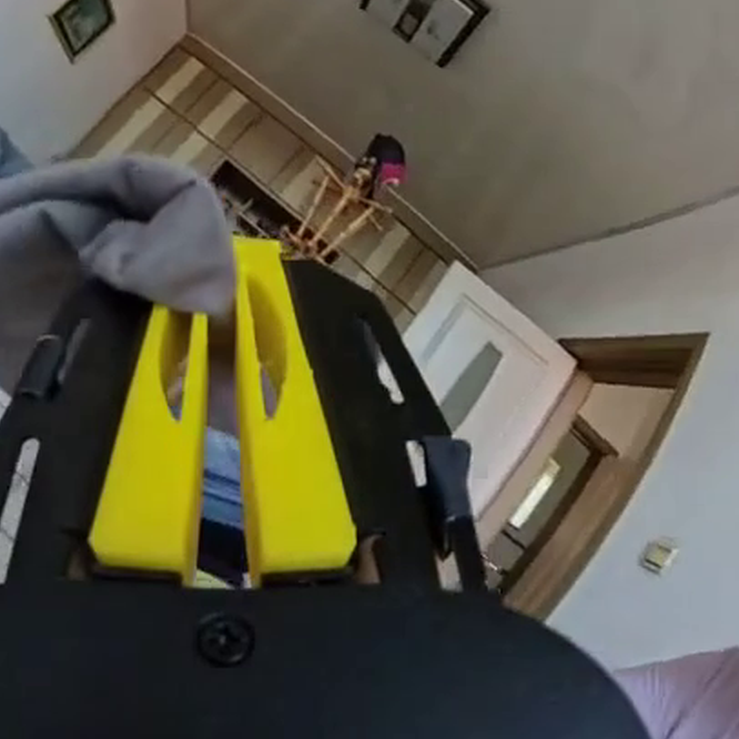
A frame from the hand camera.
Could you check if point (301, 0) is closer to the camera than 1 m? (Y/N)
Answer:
N.
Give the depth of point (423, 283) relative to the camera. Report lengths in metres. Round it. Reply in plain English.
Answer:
The camera is separated from point (423, 283) by 4.3 m.
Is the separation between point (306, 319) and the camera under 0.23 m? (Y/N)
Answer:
Y.
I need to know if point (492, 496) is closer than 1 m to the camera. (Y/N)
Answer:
N.
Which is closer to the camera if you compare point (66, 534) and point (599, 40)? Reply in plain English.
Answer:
Between point (66, 534) and point (599, 40), the one more in the foreground is point (66, 534).
